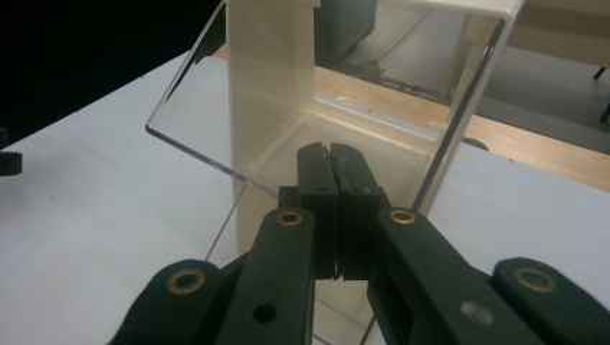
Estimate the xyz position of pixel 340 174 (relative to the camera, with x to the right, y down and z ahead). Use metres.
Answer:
(0.011, 0.000, 0.098)

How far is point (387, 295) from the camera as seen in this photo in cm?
7.6

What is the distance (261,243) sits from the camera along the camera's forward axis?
68mm

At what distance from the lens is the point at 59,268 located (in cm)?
31.4

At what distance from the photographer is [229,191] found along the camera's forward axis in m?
0.38

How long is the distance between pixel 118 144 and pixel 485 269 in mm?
482

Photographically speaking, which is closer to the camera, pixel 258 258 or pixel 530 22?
pixel 258 258

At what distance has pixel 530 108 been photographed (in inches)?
63.90

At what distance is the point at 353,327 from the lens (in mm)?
270

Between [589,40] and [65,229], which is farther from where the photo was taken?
[589,40]

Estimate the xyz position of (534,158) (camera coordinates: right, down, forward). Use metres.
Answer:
(0.321, -0.020, 0.431)

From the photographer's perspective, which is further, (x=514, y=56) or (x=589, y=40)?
(x=514, y=56)

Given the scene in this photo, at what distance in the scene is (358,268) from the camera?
8.8 centimetres

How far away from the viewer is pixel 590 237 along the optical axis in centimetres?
32.6

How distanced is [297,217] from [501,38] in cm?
10.0

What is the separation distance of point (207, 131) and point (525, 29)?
1434 millimetres

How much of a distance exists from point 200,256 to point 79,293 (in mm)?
115
